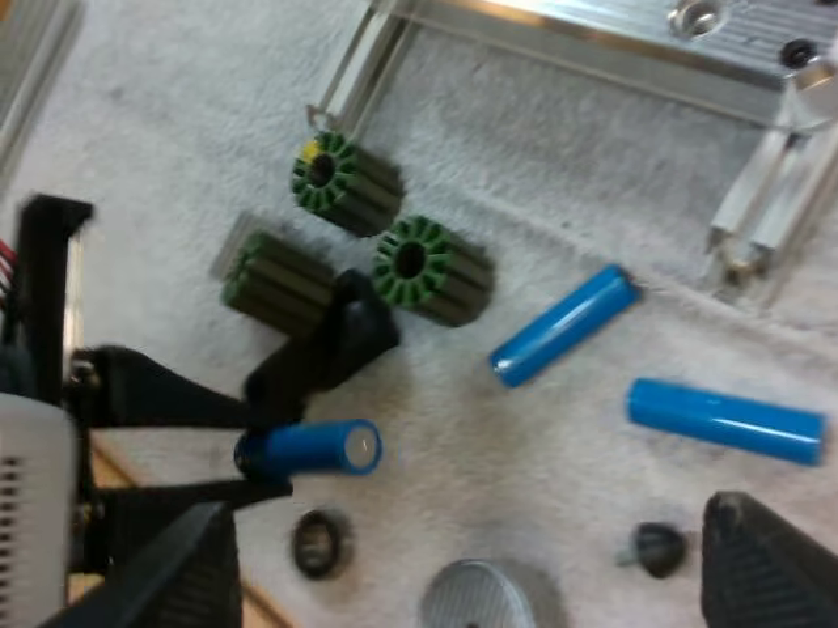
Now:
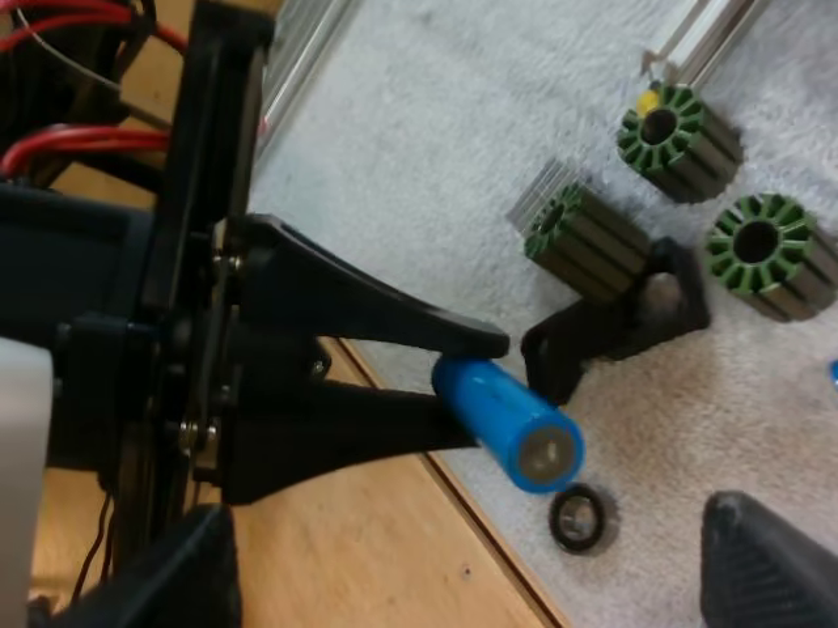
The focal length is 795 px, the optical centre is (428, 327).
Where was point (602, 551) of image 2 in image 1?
[343, 570]
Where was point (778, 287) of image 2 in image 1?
[432, 295]
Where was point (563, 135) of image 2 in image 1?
[256, 190]
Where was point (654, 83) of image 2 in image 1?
[319, 133]
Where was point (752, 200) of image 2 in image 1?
[402, 224]
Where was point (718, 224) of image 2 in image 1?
[380, 249]
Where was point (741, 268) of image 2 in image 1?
[402, 285]
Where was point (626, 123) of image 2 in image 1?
[297, 171]
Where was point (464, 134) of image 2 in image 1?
[167, 200]
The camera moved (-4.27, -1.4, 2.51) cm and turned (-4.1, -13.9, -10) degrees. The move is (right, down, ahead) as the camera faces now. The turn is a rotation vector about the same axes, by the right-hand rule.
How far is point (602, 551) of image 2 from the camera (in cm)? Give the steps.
Match in image 1: (343, 570)
Lens distortion: small
Without the rotation = (343, 570) rotated by (4.1, 13.9, 10) degrees = (500, 507)
Parallax in x = 500 - 602 = -102 px
Pixels from centre = 500 - 428 = 72 px
Depth = (focal length * move right - pixels from centre * move ahead) / parallax = (795 * (-4.27) - 72 * 2.51) / (-102) = (-3394.65 - 180.72) / (-102) = -3575.37 / (-102) = 35.1 cm
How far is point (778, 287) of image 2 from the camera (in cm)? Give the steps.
Match in image 1: (432, 295)
Lens distortion: small
Without the rotation = (432, 295) rotated by (4.1, 13.9, 10) degrees = (640, 254)
Parallax in x = 640 - 778 = -138 px
Pixels from centre = 640 - 428 = 212 px
Depth = (focal length * move right - pixels from centre * move ahead) / parallax = (795 * (-4.27) - 212 * 2.51) / (-138) = (-3394.65 - 532.12) / (-138) = -3926.77 / (-138) = 28.5 cm
